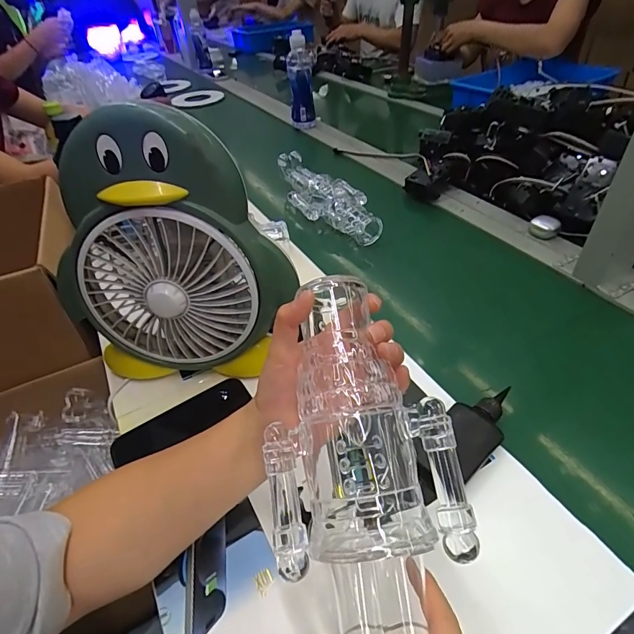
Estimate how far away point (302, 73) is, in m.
1.066
